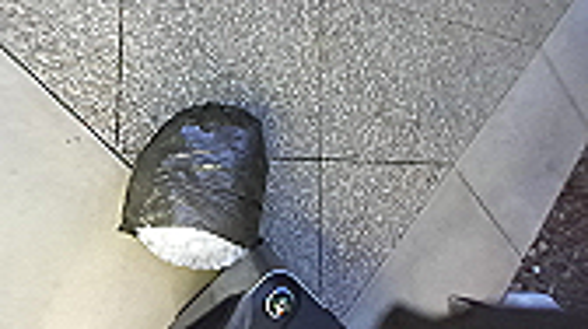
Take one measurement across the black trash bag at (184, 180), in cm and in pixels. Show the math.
Physical span ≈ 27.4 cm
Opposite edges: (135, 171), (262, 196)
Span in the image = sqrt((262 - 135)^2 + (196 - 171)^2) = 129 px
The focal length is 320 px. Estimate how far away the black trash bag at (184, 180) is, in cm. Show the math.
Distance = focal length * physical span / span in the image = 320 * 27.4 / 129 = 68.0 cm
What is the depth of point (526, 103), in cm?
152.3
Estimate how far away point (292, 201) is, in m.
1.007
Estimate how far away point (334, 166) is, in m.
1.083
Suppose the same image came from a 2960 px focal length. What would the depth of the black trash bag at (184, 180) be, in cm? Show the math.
Distance = focal length * physical span / span in the image = 2960 * 27.4 / 129 = 628.7 cm
